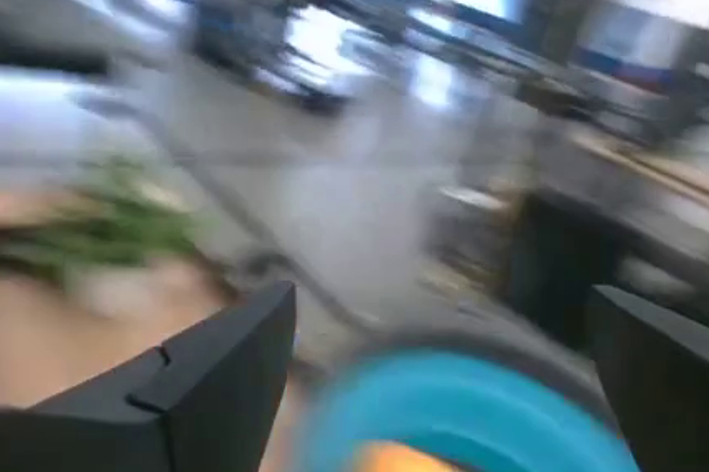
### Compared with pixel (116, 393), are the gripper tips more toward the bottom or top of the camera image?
top

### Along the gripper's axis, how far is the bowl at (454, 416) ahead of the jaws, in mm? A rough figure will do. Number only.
147

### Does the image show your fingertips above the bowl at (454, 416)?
yes

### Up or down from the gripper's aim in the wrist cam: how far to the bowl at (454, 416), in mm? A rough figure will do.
down by 157

